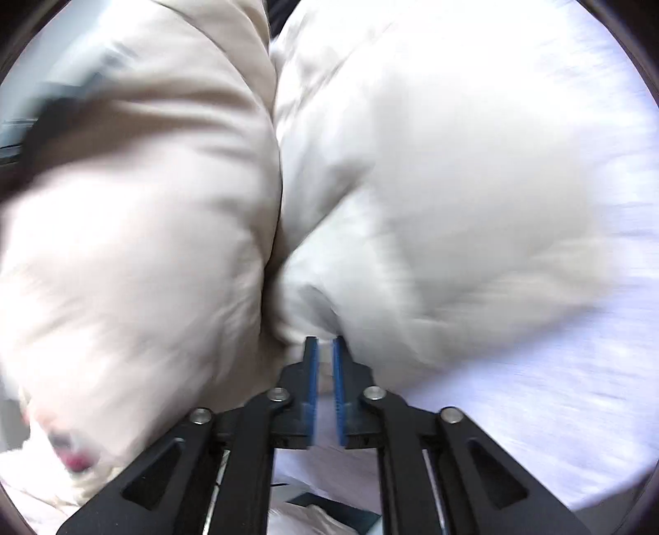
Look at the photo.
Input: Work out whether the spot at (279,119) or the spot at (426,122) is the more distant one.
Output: The spot at (279,119).
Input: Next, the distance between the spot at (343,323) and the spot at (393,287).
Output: 27mm.
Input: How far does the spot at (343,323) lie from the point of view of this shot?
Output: 99mm.
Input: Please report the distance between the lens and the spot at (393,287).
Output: 82mm.
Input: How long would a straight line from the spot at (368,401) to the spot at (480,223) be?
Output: 60mm.
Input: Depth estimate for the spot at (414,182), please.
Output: 68mm.
